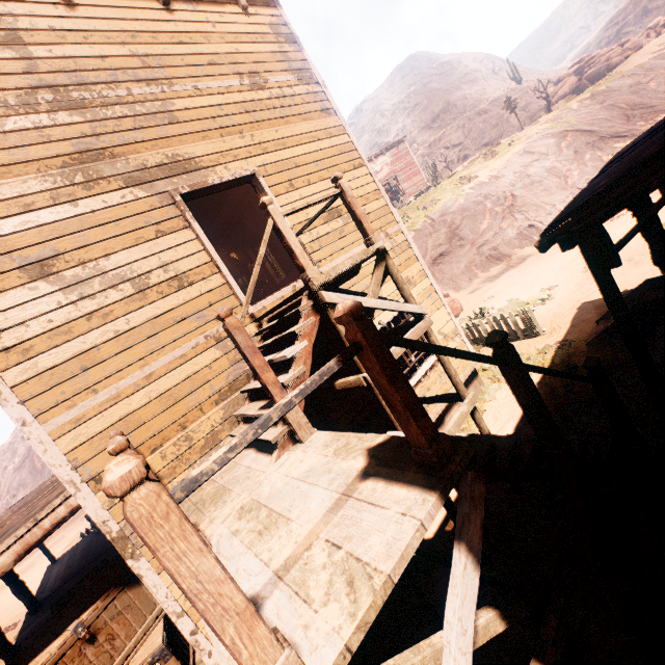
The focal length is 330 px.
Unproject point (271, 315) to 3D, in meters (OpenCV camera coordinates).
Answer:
(-0.99, -0.28, 5.42)

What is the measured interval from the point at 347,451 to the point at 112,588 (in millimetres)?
4333

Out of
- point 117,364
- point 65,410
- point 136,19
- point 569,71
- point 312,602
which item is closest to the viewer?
point 312,602

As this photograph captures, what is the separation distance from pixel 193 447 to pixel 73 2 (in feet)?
23.4

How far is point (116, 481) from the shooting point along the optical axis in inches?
46.7

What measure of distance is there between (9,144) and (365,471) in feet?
19.7

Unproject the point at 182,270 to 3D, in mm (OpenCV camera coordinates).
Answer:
(-2371, -976, 5250)

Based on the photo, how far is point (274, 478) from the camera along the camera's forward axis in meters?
3.24

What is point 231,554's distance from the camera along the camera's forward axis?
248 cm

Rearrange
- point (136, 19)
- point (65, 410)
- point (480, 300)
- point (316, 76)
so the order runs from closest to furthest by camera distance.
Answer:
point (65, 410)
point (136, 19)
point (316, 76)
point (480, 300)

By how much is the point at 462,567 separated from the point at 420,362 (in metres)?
8.57

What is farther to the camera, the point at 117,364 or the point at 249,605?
the point at 117,364

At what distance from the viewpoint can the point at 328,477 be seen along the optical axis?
270 cm

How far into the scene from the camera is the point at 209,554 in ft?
4.25

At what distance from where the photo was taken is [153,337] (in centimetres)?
484

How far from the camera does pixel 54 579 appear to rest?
11695 mm

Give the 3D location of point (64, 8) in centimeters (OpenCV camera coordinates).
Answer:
(-413, -499, 513)

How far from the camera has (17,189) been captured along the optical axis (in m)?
4.32

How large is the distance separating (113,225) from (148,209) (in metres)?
0.57

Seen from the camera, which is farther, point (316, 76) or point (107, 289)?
point (316, 76)

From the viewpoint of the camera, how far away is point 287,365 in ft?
19.3

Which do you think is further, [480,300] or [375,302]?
[480,300]

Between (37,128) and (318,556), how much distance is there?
6.34 m
